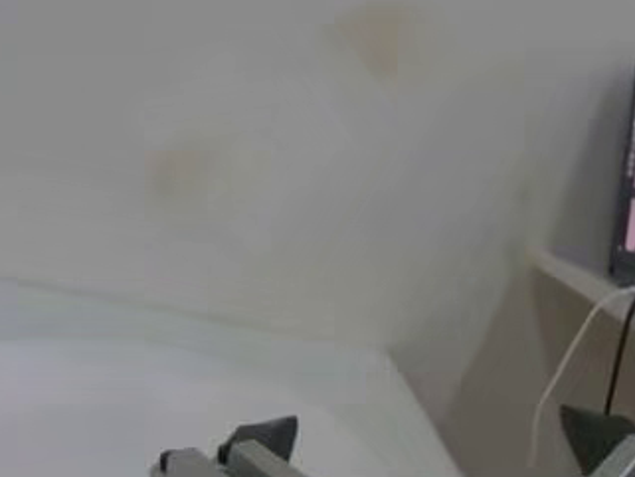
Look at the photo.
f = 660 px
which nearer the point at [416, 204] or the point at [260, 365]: the point at [260, 365]
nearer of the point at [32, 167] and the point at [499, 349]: the point at [32, 167]
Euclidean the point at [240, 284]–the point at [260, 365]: 4.5 inches
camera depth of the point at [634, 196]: 26.5 inches
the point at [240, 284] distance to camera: 27.7 inches
